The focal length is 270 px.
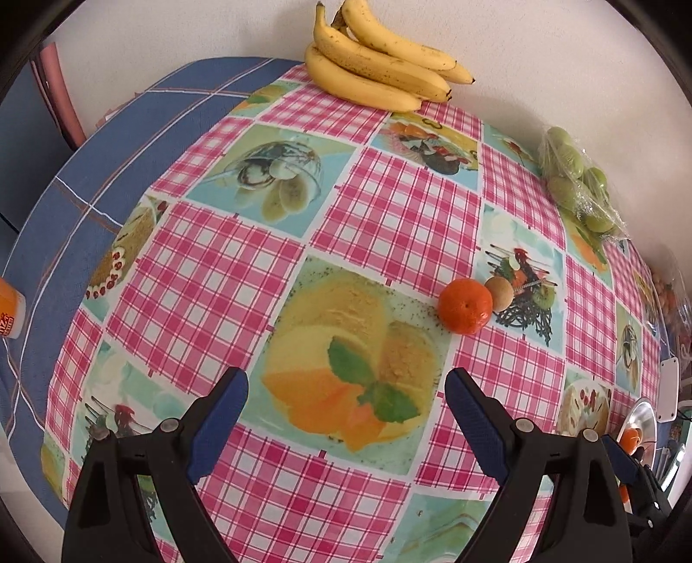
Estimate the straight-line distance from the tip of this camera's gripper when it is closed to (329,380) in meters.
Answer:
0.03

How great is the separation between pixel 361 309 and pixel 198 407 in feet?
0.39

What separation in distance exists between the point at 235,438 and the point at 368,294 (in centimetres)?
12.6

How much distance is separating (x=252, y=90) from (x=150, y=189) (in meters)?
0.20

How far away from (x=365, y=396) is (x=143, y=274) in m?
0.18

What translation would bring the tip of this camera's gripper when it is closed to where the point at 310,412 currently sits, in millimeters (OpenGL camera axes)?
(-20, -33, -16)

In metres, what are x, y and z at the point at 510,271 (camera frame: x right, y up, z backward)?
(0.145, 0.023, -0.200)

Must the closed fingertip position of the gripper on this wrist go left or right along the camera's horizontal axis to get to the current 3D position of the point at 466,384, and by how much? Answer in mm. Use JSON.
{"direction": "right", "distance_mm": 49}

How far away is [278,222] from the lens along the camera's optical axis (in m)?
0.19

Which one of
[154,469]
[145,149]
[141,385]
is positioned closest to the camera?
[154,469]

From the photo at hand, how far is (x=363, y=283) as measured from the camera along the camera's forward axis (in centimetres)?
17.8

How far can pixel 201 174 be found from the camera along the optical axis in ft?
0.65

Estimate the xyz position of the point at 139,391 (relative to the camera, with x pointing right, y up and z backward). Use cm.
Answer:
(-13.9, -6.3, -13.2)

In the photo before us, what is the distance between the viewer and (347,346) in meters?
0.16

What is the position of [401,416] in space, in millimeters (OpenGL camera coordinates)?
(35, -74, -151)

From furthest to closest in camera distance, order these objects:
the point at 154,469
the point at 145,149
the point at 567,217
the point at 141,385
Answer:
1. the point at 567,217
2. the point at 145,149
3. the point at 141,385
4. the point at 154,469

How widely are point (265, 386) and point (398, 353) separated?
3.36 inches

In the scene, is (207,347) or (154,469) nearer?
(154,469)

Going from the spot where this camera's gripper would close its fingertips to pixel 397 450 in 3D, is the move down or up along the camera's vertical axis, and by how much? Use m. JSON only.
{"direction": "down", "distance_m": 0.060}

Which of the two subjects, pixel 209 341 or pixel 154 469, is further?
pixel 209 341

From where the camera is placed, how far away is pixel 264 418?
0.14 m

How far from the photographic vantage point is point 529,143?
0.29 meters

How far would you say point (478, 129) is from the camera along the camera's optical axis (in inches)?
11.11

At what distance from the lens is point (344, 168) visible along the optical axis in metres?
0.21

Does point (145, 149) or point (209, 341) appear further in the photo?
point (145, 149)

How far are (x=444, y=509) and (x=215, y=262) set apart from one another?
0.24 m

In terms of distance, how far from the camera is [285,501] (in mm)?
123
